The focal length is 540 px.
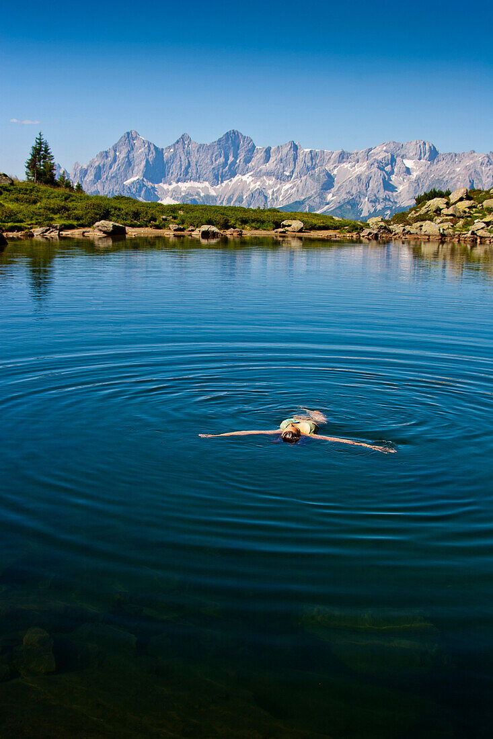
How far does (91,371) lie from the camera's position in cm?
1432

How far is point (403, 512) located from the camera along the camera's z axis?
7.79 meters

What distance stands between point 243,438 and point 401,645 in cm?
521

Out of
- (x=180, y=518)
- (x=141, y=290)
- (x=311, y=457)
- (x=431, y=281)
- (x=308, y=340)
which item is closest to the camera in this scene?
(x=180, y=518)

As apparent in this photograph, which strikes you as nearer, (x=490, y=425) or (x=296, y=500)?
(x=296, y=500)

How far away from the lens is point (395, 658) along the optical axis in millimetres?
5223

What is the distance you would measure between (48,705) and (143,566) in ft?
6.46

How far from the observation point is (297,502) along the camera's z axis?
26.2 ft

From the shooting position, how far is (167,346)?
17.1 metres

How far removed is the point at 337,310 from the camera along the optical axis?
25172 millimetres

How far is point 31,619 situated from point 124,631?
3.22 feet

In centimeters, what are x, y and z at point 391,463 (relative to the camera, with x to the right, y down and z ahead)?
(251, 164, 929)

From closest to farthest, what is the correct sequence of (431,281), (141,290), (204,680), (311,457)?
(204,680) → (311,457) → (141,290) → (431,281)

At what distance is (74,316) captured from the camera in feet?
71.8

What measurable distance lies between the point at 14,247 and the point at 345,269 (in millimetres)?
36186

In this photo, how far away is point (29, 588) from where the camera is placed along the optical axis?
6.01 meters

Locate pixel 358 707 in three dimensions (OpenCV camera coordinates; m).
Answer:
(0.99, 2.98, 4.70)

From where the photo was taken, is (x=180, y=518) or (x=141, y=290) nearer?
(x=180, y=518)

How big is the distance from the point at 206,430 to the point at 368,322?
13.5 metres

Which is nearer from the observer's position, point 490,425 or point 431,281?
point 490,425

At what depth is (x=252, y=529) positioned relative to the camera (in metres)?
7.31

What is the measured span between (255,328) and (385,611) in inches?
599

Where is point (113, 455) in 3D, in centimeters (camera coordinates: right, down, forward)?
(-235, 152, 942)
